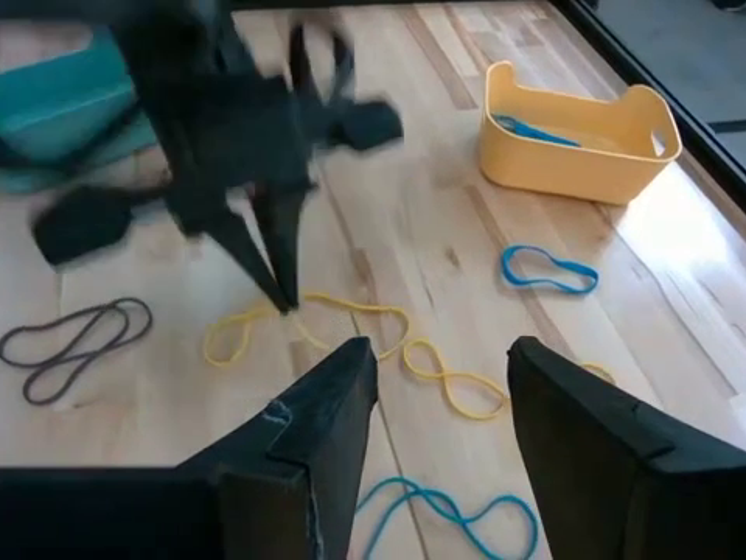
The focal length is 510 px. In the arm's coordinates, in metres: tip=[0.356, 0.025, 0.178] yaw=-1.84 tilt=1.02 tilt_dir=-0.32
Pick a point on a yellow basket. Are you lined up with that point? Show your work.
Yellow basket: at (623, 131)
Going straight down, the gripper lands at: (394, 537)
Offset right in the image ≈ 0.203 m
Offset up in the image ≈ 0.329 m
Image right, in the arm's axes = (cos(yaw), sin(yaw)) = (cos(-1.84), sin(-1.84)) = (-0.266, -0.964)
Image up, in the arm's axes = (-sin(yaw), cos(yaw)) = (0.964, -0.266)
Move = offset right × image right + offset up × image up = 0.203 × (-0.266, -0.964) + 0.329 × (0.964, -0.266) = (0.263, -0.283) m
New position = tip + move = (0.356, 0.025) + (0.263, -0.283) = (0.619, -0.258) m
Length of the move = √(0.263² + (-0.283)²) = 0.386 m
Lined up (within 0.02 m)? 0.386 ≥ 0.02, so no
